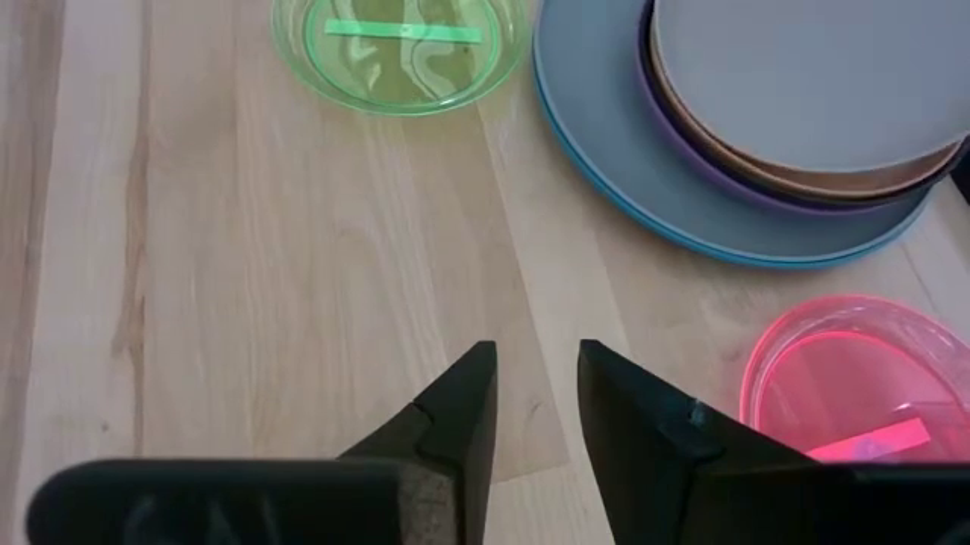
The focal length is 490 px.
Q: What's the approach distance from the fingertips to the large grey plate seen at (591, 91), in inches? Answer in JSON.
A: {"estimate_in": 8.9}
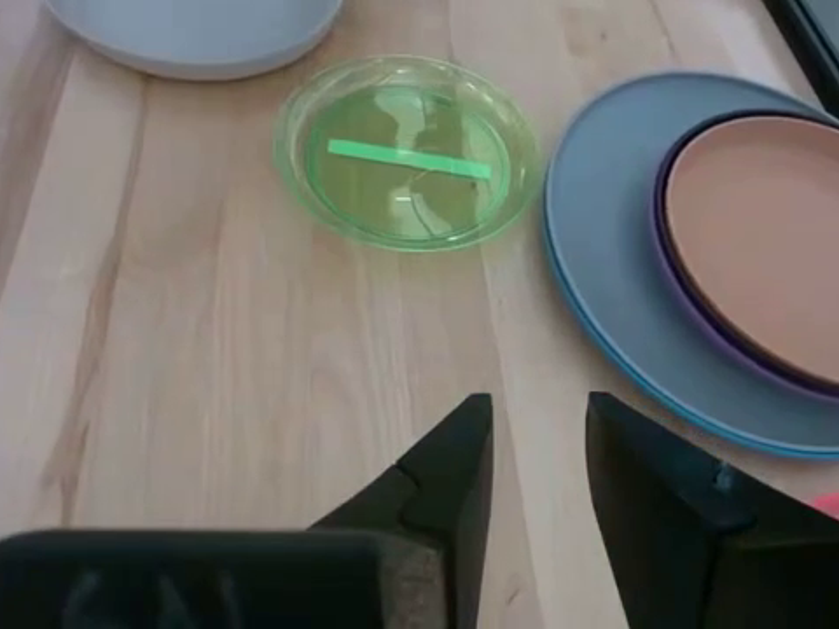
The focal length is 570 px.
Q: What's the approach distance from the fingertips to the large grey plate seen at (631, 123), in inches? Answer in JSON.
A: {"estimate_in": 12.0}
